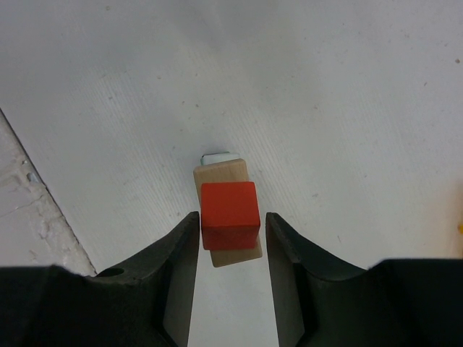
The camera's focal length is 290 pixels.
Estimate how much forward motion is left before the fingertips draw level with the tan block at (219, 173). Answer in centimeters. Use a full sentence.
To be level with the tan block at (219, 173), the gripper must still advance 1.8 centimeters.
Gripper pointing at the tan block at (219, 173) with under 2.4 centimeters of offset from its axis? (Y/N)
Y.
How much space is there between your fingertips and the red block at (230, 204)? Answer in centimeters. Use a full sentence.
The gap from the gripper tips to the red block at (230, 204) is around 1.4 centimeters.
